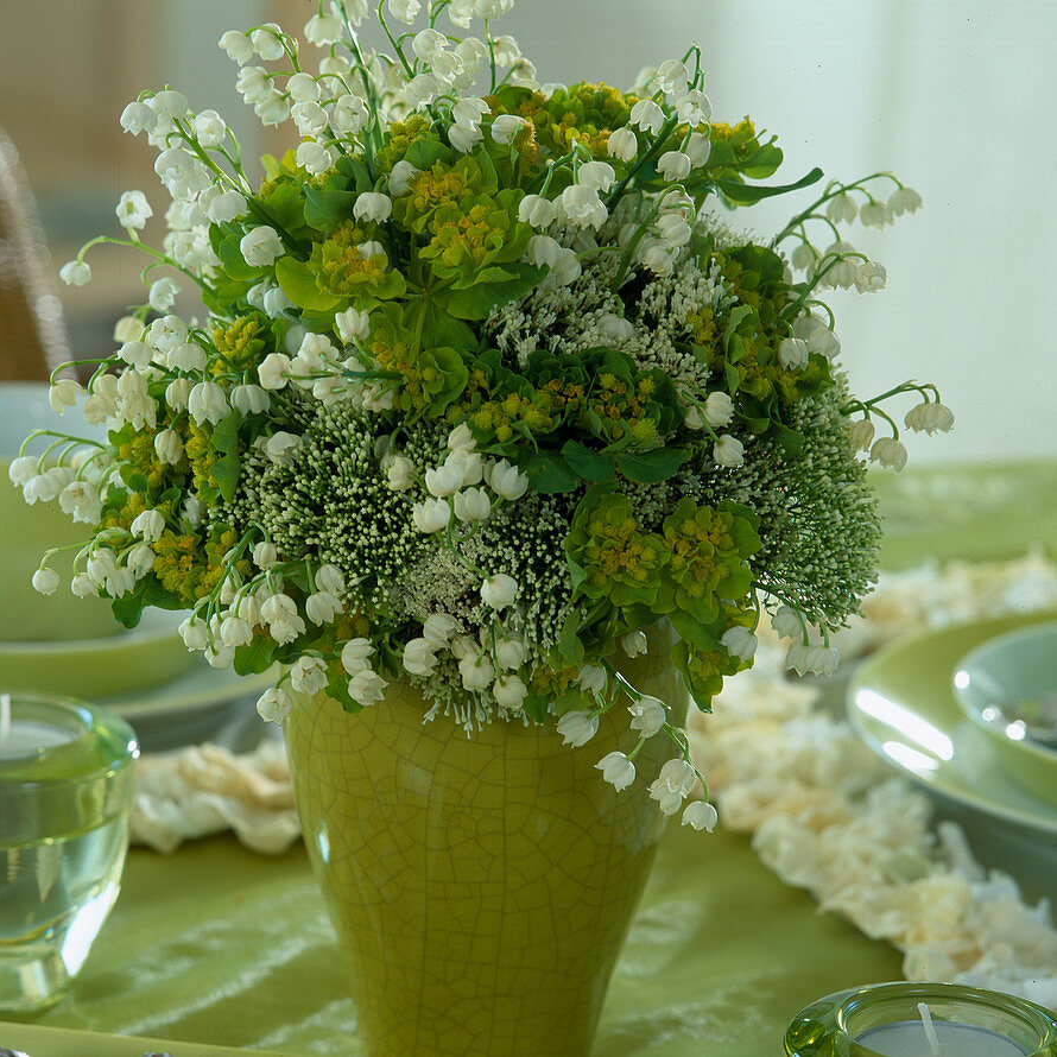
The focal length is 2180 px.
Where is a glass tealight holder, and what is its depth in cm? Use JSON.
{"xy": [1, 837], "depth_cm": 56.8}
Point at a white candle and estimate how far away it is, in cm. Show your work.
Location: (943, 1036)
Endpoints: (858, 1036), (1019, 1044)
Apparent span = sqrt((1019 - 858)**2 + (1044 - 1036)**2) = 161 px
Real span ~ 3.8 cm
Distance = focal length * real span / apparent span = 2180 * 3.8 / 161 = 51.5 cm
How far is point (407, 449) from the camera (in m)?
0.499
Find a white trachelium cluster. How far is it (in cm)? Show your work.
Location: (493, 588)
Endpoints: (451, 431), (480, 719)
Apparent span = sqrt((480 - 451)**2 + (719 - 431)**2) = 289 px
Real span ~ 6.5 cm
Distance = focal length * real span / apparent span = 2180 * 6.5 / 289 = 49.0 cm
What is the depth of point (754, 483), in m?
0.509
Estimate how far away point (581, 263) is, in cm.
50.4
